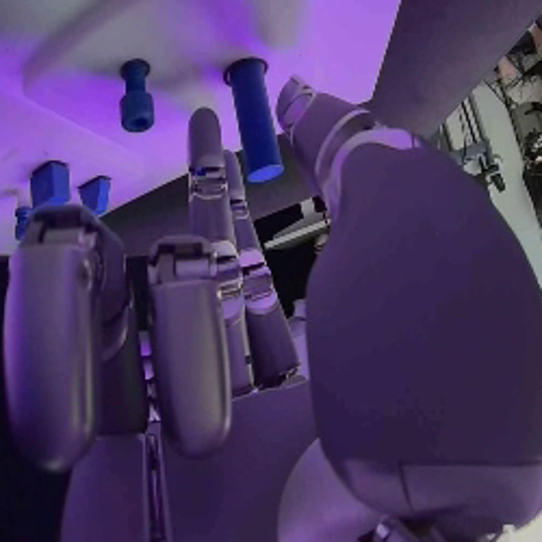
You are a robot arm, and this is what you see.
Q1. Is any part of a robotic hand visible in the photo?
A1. Yes, a robotic hand with jointed fingers is visible.

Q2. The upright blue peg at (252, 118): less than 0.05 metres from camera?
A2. No

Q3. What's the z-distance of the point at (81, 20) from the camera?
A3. 0.067 metres

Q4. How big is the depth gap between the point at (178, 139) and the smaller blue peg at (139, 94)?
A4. 0.073 metres

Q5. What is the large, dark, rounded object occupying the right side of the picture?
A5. It is the thumb portion of a robotic hand.

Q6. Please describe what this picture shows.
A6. The picture shows a dark robotic hand with jointed fingers near a pale surface bathed in purple light, from which several blue pegs of different shapes protrude.

